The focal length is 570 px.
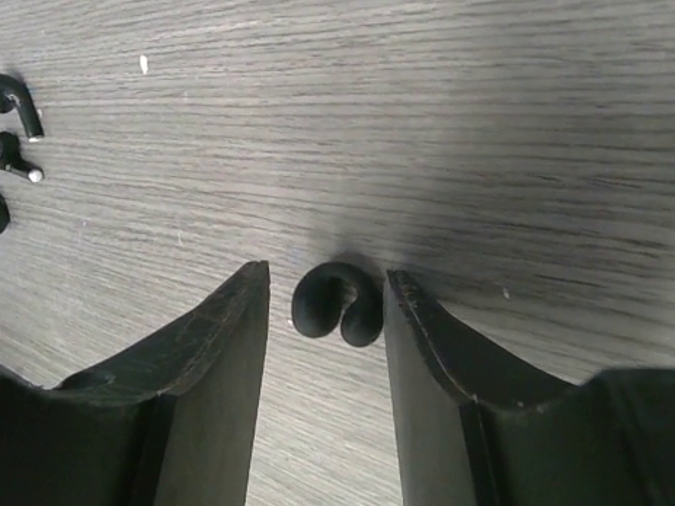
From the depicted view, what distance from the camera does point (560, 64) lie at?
0.351 ft

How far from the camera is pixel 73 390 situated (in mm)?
69

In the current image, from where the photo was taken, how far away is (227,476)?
9.8 cm

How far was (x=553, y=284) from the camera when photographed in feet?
0.41

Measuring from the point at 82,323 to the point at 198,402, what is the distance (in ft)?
0.76

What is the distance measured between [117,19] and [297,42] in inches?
3.02

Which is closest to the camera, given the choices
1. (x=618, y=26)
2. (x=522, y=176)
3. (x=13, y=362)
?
(x=618, y=26)

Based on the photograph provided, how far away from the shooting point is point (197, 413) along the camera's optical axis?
2.97 inches

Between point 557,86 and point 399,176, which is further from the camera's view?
point 399,176

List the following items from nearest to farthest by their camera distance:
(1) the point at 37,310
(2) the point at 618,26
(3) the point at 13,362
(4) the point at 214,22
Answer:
(2) the point at 618,26 → (4) the point at 214,22 → (1) the point at 37,310 → (3) the point at 13,362

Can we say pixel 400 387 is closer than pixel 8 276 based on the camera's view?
Yes

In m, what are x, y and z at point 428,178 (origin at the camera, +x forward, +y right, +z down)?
(0.134, 0.021, -0.018)

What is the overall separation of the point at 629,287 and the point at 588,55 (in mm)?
47

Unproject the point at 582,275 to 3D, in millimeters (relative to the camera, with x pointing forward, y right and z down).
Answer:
(121, 52, 5)

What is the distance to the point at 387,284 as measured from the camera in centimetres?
13.8

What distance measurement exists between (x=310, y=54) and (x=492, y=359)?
90 millimetres

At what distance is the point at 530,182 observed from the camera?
120 millimetres

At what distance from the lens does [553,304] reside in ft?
0.42

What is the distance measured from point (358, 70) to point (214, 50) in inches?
1.96

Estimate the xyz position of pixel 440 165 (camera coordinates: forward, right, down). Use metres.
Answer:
(0.131, 0.024, -0.020)

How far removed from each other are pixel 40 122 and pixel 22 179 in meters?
0.04

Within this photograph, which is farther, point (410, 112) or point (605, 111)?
point (410, 112)

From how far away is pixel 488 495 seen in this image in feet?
0.20
